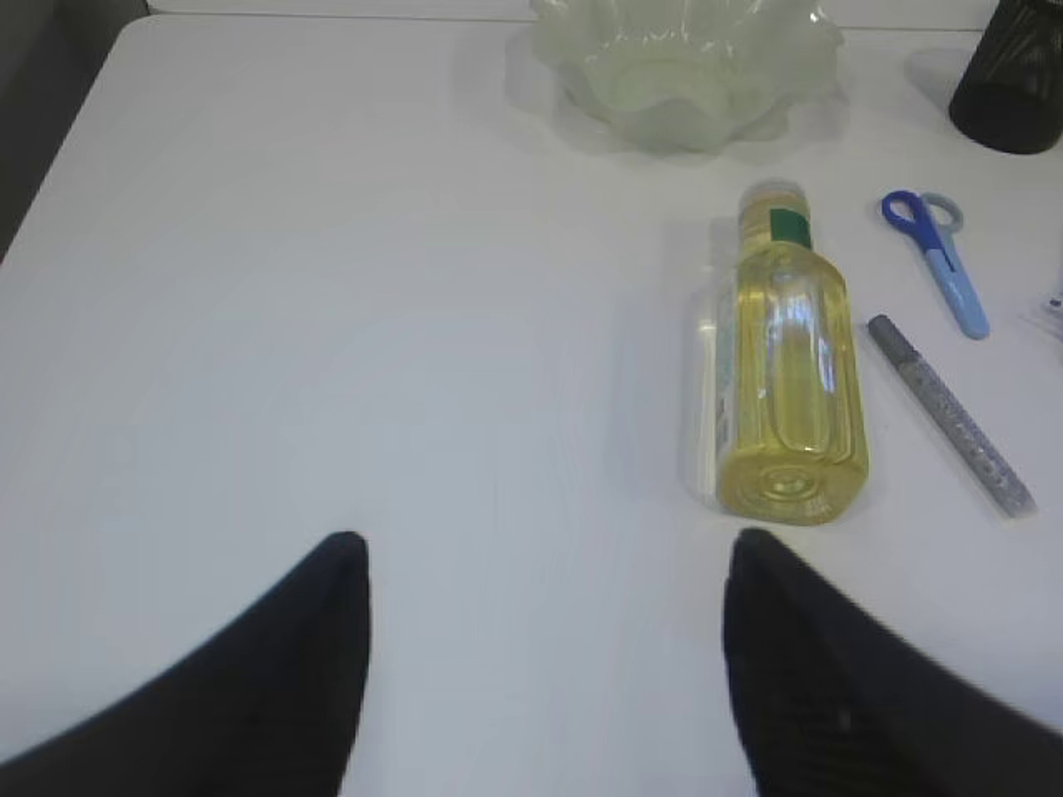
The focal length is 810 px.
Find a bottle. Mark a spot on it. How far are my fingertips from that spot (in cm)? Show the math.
Where the fingertips would meet: pixel (547, 586), depth: about 12.0 cm
Bottle: pixel (781, 374), depth: about 37.7 cm
Ahead = object depth - fingertip depth = 37.7 - 12.0 = 25.7 cm
Right of the fingertips: about 11.3 cm
Down from the fingertips: about -3.0 cm
Straight-line distance = sqrt(ahead^2 + right^2 + down^2) = sqrt(25.7^2 + 11.3^2 + (-3.0)^2) = 28.2 cm
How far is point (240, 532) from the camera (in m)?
0.377
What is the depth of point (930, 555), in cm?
38.2
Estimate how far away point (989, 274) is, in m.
0.502
